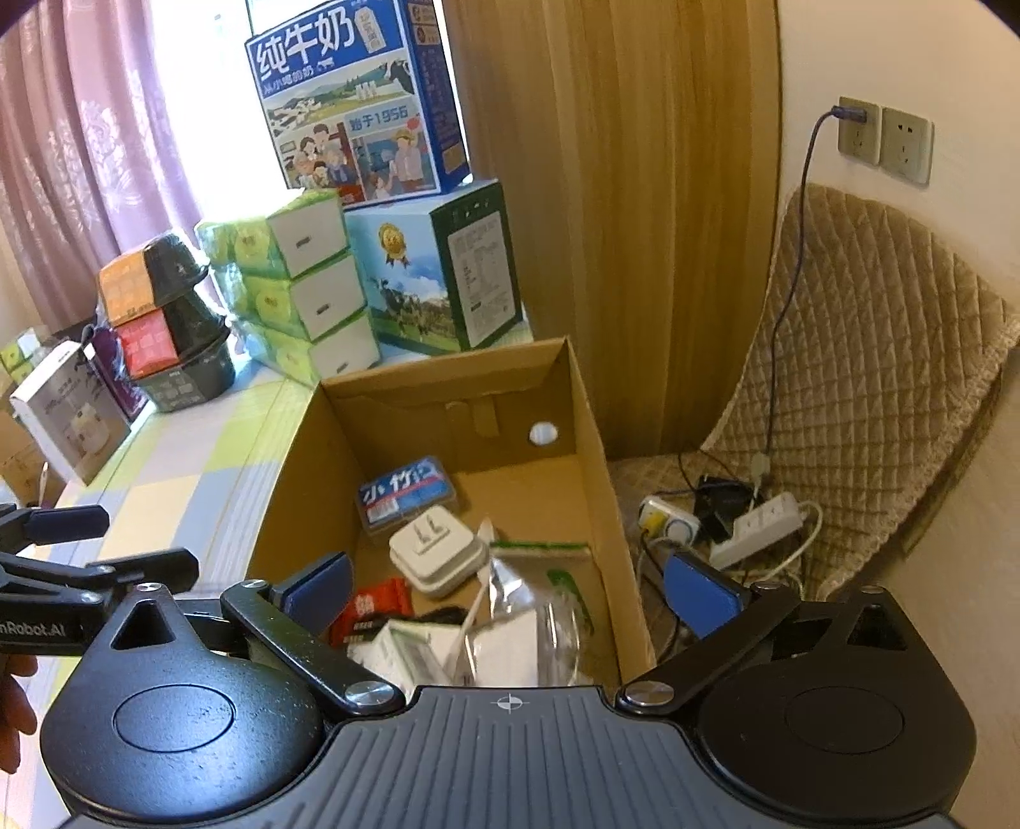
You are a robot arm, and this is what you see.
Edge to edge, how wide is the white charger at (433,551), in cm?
6.3

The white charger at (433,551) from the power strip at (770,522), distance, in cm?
50.2

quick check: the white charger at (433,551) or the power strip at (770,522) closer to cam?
white charger

